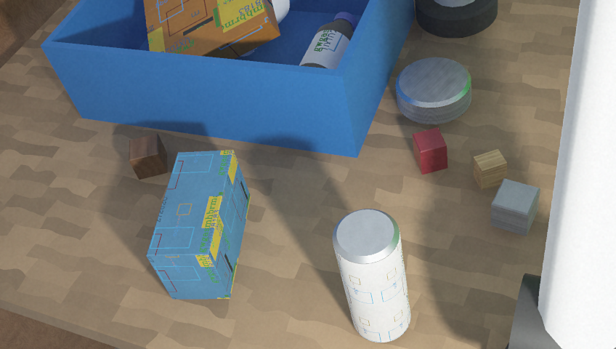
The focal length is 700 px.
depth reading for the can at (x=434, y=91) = 30.6 inches.
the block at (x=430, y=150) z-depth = 28.3 inches.
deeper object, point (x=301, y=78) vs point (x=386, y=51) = Point (x=386, y=51).
